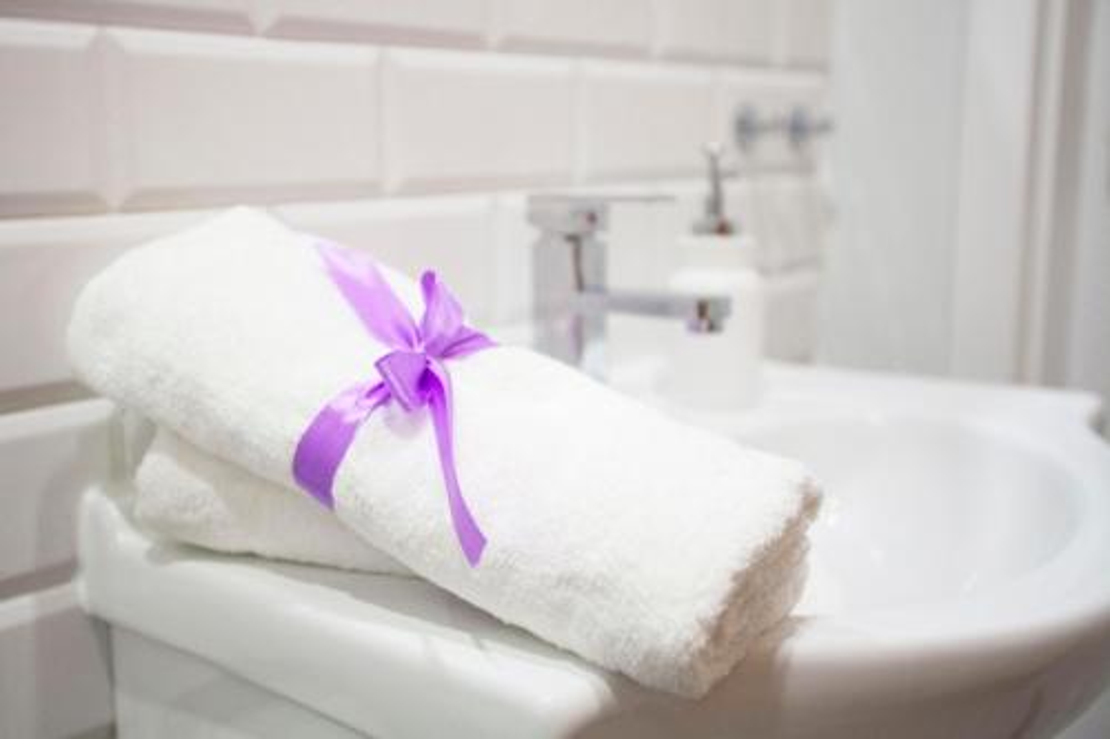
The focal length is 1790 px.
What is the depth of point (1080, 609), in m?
0.732
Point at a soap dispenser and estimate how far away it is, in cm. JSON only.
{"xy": [744, 325], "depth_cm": 111.1}
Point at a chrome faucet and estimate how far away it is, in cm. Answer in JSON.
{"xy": [587, 282], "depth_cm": 104.5}
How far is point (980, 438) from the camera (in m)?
1.073
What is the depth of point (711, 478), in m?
0.715
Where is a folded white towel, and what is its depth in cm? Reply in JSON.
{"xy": [522, 449], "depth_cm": 73.1}
